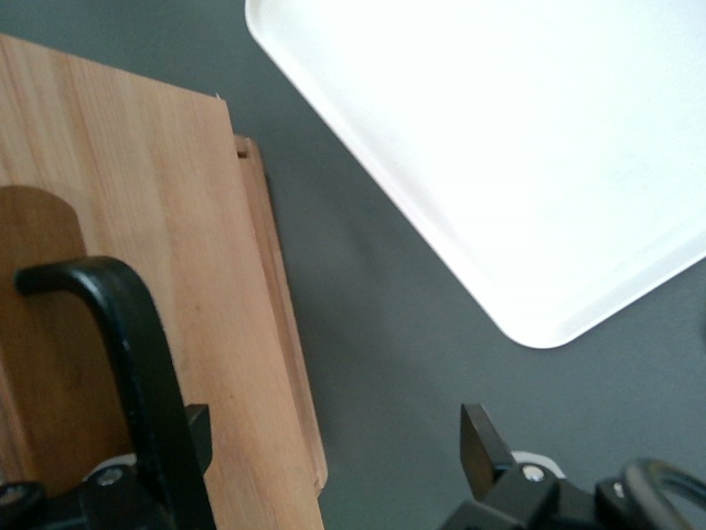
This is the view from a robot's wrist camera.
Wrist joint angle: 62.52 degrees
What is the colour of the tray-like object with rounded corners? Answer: The tray-like object is white.
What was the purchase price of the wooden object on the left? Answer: The photo cannot tell.
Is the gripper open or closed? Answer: The gripper is open.
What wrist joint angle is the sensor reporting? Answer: The sensor reports a wrist joint angle of 62.52 degrees.
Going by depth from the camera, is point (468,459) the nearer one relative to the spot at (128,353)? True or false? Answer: false
